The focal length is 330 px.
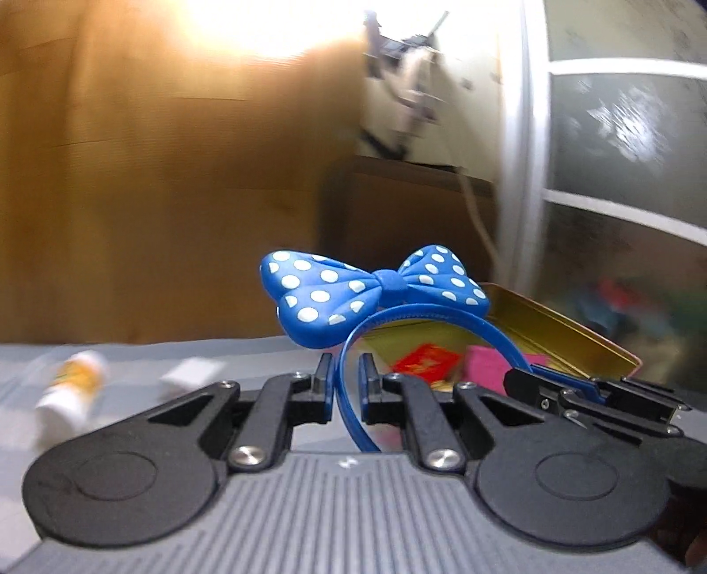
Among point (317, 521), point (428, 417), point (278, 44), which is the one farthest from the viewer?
point (278, 44)

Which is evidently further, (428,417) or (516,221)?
(516,221)

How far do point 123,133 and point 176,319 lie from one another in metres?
0.267

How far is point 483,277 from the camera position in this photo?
0.631 meters

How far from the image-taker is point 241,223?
1.386 feet

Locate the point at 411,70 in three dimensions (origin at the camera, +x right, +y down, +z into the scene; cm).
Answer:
(10.0, -31.6, 41.0)

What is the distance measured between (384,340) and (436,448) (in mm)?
383

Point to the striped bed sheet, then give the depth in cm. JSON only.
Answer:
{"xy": [146, 353], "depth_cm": 37.6}

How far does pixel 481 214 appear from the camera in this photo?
57.6cm

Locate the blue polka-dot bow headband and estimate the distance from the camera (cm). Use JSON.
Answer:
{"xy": [379, 291], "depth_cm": 18.2}

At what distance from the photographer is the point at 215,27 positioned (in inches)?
12.05

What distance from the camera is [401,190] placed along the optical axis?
485 millimetres

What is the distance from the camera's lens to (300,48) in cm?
36.3

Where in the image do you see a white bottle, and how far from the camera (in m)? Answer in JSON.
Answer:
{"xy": [72, 389], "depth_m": 0.208}

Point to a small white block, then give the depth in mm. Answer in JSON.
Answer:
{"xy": [192, 371], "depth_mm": 306}

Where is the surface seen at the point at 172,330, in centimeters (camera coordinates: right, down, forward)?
(-24.9, 6.9, 42.8)

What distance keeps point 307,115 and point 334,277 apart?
1.028ft

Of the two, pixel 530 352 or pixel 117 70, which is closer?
pixel 117 70

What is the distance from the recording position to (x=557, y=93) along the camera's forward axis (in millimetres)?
472

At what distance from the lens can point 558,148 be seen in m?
0.504

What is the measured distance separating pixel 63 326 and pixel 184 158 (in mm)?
302
